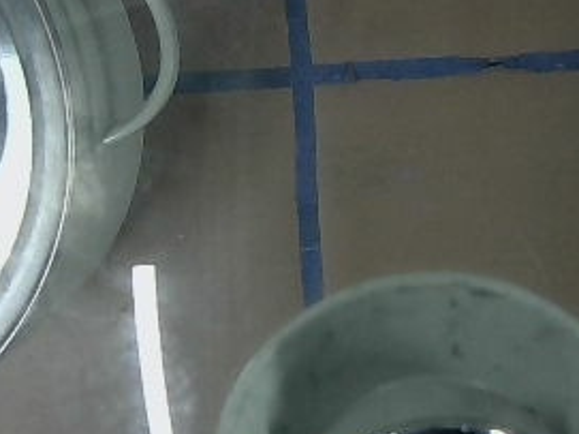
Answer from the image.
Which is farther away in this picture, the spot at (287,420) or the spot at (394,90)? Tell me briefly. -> My answer is the spot at (394,90).
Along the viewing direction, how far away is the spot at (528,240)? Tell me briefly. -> 47.8 cm from the camera.
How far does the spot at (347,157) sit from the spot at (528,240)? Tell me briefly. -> Roughly 9.8 cm in a straight line.
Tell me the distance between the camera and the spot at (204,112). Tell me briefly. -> 47.0 cm from the camera.
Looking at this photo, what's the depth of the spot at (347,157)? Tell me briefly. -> I'd say 47.2 cm.
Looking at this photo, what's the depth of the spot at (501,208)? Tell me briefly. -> About 47.5 cm.
